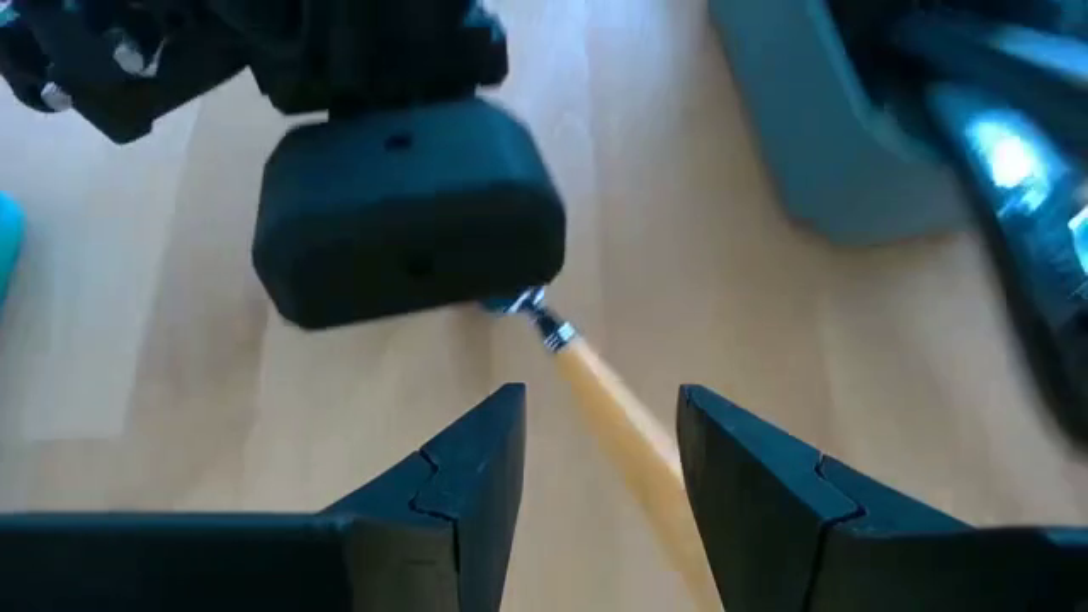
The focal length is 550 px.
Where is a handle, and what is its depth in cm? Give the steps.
Position in the image: (612, 417)
Edges: (606, 451), (655, 417)
Size in pixels = sqrt((655 - 606)**2 + (451 - 417)**2) = 60 px
Physical size ~ 2.4 cm
Depth = focal length * physical size / size in pixels = 550 * 2.4 / 60 = 22.0 cm
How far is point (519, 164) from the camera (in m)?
0.114
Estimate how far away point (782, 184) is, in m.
0.255
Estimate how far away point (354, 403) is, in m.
0.217
